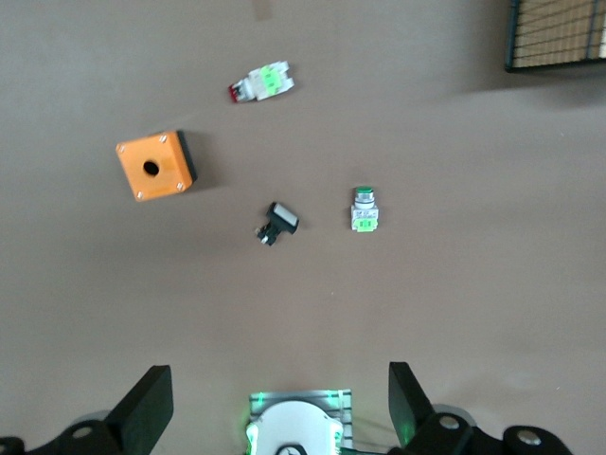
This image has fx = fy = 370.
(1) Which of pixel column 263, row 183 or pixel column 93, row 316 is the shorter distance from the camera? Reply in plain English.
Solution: The nearer one is pixel column 263, row 183.
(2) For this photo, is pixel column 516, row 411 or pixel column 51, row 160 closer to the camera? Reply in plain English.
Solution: Pixel column 51, row 160 is closer to the camera.
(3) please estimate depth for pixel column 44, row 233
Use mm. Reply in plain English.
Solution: The camera is 581 mm from pixel column 44, row 233.
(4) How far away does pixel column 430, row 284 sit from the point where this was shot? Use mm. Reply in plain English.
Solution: It's about 618 mm away.
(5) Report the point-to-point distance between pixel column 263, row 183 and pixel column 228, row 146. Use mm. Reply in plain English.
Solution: Somewhere around 74 mm.
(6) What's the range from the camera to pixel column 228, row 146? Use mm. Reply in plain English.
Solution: About 534 mm from the camera.
